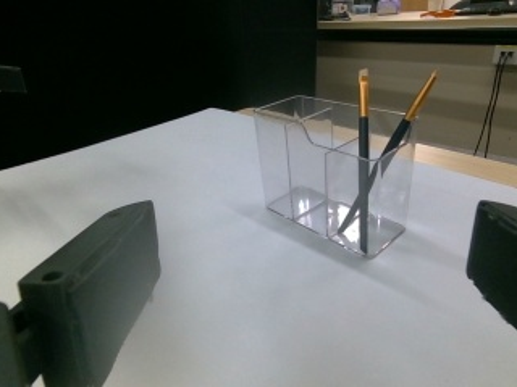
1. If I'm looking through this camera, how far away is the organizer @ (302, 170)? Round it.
0.29 metres
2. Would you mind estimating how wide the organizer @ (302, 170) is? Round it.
0.13 metres
